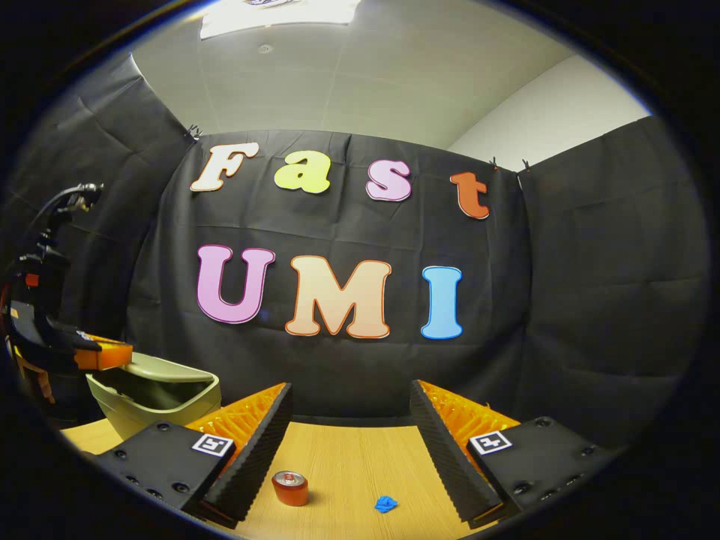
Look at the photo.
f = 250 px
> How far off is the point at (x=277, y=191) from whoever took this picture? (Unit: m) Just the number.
0.905
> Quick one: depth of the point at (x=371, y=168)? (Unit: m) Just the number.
0.991
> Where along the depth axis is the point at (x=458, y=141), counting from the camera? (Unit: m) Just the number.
2.144
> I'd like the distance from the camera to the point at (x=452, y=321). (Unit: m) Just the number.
0.842
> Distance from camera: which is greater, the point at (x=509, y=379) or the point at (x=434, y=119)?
point at (x=434, y=119)
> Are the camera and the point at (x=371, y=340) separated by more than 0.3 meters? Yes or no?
yes
